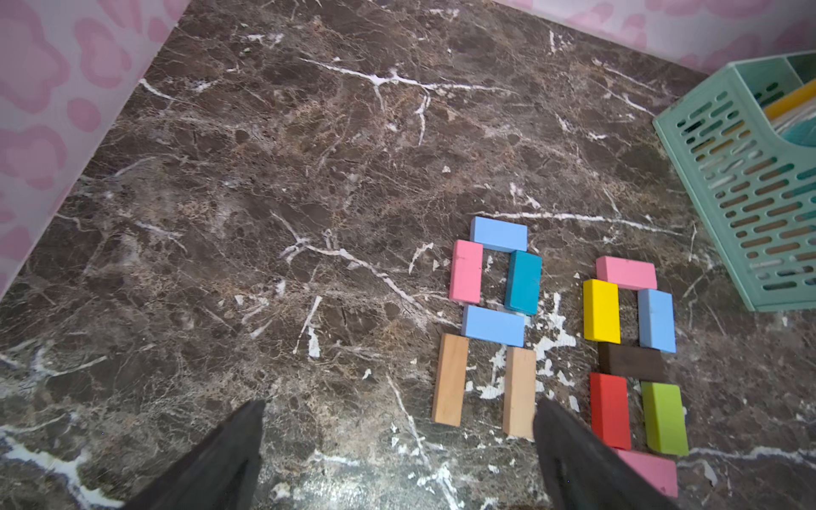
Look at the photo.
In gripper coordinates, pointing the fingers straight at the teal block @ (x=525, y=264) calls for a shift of 5.4 in right and 2.4 in down.
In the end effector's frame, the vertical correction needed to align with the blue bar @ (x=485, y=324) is 4.0 in down.
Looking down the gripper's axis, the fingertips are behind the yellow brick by 7.3 in.
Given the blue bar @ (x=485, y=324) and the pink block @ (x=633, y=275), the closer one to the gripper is the blue bar.
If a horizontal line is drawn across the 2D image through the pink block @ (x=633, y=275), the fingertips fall below it.
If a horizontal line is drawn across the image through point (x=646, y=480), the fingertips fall above it.
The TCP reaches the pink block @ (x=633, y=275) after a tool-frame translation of 10.4 in right, 3.0 in down and 8.4 in forward.
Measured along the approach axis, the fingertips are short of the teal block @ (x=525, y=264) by 8.2 in.
